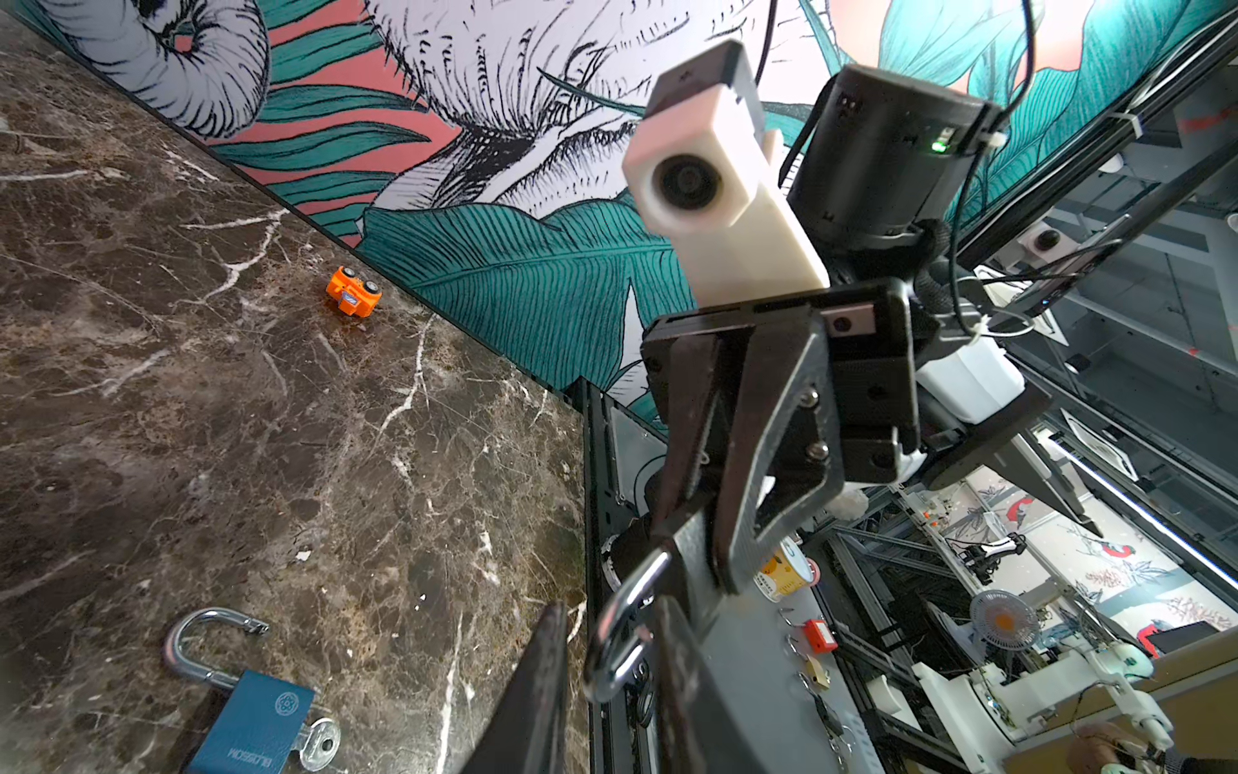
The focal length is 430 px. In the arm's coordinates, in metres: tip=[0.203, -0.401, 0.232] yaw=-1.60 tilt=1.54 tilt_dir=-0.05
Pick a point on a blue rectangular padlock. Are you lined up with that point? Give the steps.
Blue rectangular padlock: pixel (253, 727)
Spot straight below the gripper: (602, 624)
Error right in the picture ≈ -0.037 m
Error up in the picture ≈ 0.045 m (as if seen from straight overhead; perspective puts the point's pixel below the landing spot)
Picture right, in the arm's axes = (cos(yaw), sin(yaw)) = (cos(-1.60), sin(-1.60)) = (-0.029, -1.000)
Picture up, in the arm's axes = (-sin(yaw), cos(yaw)) = (1.000, -0.029)
Move = error right × picture right + error up × picture up = -0.037 × (-0.029, -1.000) + 0.045 × (1.000, -0.029) = (0.046, 0.036) m
Target = tip + move = (0.203, -0.401) + (0.046, 0.036) = (0.249, -0.365) m
Length of the move = √(0.046² + 0.036²) = 0.058 m
Lined up (within 0.02 m)? 0.058 ≥ 0.02, so no
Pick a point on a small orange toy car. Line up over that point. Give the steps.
Small orange toy car: pixel (353, 291)
Spot straight below the gripper: (602, 624)
Error right in the picture ≈ -0.156 m
Error up in the picture ≈ 0.344 m
Picture right, in the arm's axes = (cos(yaw), sin(yaw)) = (cos(-1.60), sin(-1.60)) = (-0.029, -1.000)
Picture up, in the arm's axes = (-sin(yaw), cos(yaw)) = (1.000, -0.029)
Move = error right × picture right + error up × picture up = -0.156 × (-0.029, -1.000) + 0.344 × (1.000, -0.029) = (0.349, 0.146) m
Target = tip + move = (0.203, -0.401) + (0.349, 0.146) = (0.552, -0.255) m
Length of the move = √(0.349² + 0.146²) = 0.378 m
Already lined up (within 0.02 m)? 0.378 ≥ 0.02, so no
